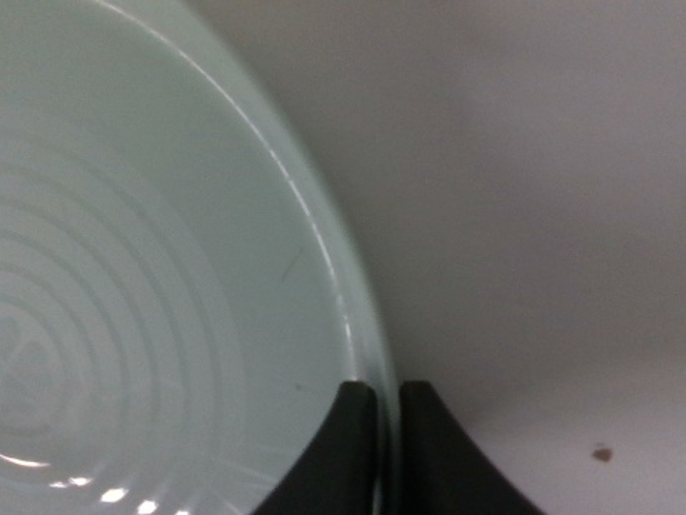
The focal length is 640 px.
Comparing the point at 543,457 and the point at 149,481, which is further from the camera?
the point at 149,481

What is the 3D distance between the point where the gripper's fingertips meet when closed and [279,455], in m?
0.020

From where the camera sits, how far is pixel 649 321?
0.100 m

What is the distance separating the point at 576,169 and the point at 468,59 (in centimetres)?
2.4

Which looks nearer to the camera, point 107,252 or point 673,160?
point 673,160

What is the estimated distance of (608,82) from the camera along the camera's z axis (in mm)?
96

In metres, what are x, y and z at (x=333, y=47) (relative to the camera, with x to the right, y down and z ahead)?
(-0.002, -0.034, 0.106)

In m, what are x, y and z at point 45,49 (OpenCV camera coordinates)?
(-0.055, -0.038, 0.119)

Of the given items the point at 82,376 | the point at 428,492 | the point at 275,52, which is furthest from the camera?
the point at 82,376

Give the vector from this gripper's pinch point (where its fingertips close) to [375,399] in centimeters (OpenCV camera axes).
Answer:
(-0.1, -0.9, -1.0)

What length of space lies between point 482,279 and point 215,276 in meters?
0.049

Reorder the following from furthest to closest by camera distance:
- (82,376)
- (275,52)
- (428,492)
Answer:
(82,376)
(275,52)
(428,492)

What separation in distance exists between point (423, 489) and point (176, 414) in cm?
5.9

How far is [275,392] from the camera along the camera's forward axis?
121 millimetres

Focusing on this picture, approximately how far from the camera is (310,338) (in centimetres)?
11.7

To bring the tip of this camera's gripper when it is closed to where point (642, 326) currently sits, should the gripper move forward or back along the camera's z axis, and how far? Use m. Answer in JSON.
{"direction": "back", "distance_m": 0.018}

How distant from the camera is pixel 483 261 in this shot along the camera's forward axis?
10.5cm

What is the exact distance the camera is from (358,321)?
0.114 meters

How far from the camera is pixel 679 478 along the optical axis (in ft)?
0.340

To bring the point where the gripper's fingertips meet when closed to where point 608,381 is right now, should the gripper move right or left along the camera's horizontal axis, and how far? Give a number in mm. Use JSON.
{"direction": "right", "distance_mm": 35}

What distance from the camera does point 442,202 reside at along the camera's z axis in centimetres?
10.5

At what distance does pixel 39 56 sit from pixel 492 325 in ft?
0.311

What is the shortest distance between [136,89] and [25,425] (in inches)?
2.95

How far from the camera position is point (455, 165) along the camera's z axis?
10.4cm

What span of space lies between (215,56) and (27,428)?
87 mm

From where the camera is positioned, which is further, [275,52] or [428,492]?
[275,52]

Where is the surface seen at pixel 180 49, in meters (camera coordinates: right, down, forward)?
(-0.028, -0.036, 0.114)
